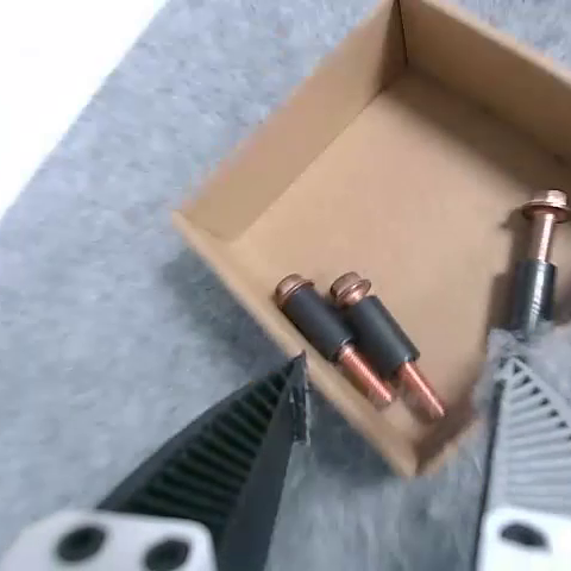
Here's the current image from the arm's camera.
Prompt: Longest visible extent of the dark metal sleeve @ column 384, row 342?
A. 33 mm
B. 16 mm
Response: A. 33 mm

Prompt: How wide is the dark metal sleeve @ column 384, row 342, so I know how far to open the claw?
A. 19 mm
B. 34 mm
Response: A. 19 mm

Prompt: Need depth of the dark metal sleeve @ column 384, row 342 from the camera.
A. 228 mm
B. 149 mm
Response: A. 228 mm

